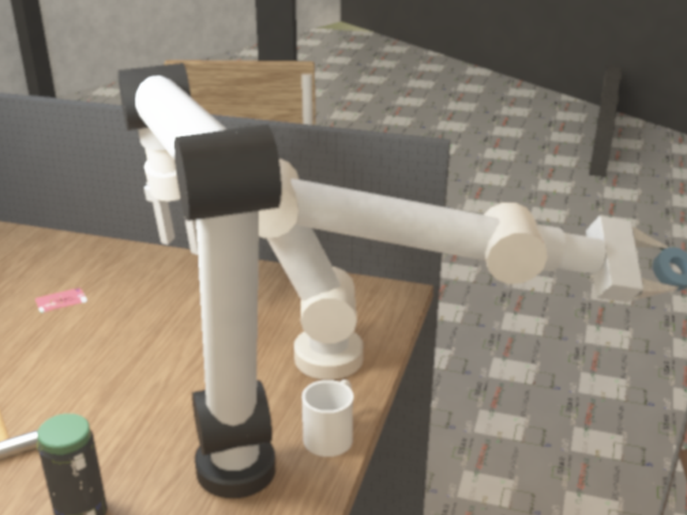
Of the card located at x=60, y=300 and the jar located at x=71, y=472, the lower depth value goes to the jar.
Along the optical axis, the spot at pixel x=457, y=489 lies beyond the spot at pixel x=229, y=457 by 3.6 feet.
The image puts the spot at pixel x=386, y=297 at a depth of 5.6 feet.
From where the picture was taken, the spot at pixel x=104, y=500 is about 4.0 feet away.
